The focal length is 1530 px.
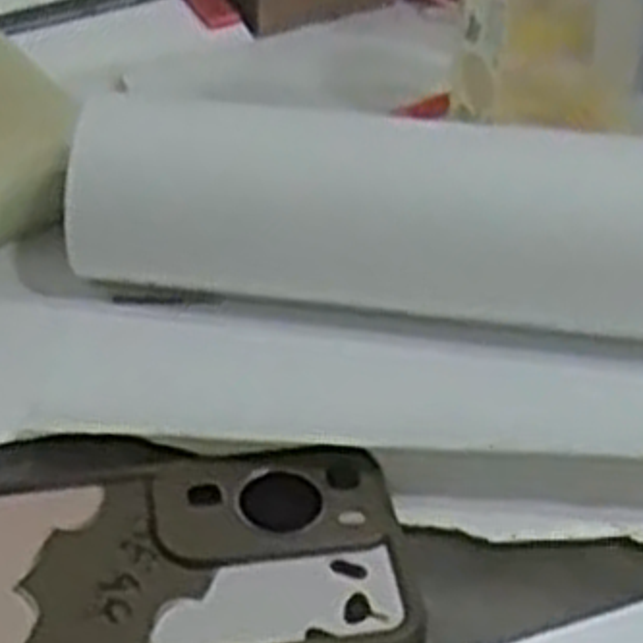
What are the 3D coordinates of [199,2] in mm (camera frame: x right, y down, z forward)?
(-54, -142, 683)

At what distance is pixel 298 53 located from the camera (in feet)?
2.209

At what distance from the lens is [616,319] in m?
0.534

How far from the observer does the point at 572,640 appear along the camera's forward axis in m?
0.437

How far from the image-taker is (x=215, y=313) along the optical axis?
542mm

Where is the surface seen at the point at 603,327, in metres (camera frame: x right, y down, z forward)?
(0.095, 0.002, 0.535)

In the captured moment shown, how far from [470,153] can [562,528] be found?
12.8cm

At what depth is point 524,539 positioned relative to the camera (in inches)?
18.53

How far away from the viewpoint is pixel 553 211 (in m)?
0.523

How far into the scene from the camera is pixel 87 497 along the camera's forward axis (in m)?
0.460

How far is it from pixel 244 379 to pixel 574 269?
11.8cm

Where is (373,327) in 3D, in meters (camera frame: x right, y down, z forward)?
(0.018, 0.002, 0.540)

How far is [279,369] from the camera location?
536mm

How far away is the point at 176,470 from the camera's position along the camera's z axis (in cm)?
46.9

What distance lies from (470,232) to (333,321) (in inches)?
2.22

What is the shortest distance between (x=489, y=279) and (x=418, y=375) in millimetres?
41
